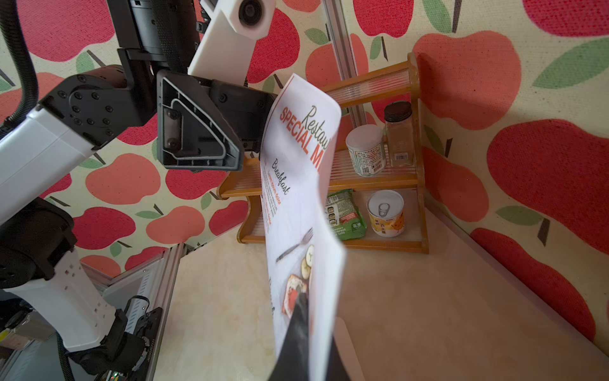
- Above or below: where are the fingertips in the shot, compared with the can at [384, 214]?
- Below.
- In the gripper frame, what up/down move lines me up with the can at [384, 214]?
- 6.3 inches down.
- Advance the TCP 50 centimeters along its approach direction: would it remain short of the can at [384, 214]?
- No.
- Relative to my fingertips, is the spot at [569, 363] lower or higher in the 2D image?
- Lower.
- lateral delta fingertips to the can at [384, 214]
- 6.3 inches right.
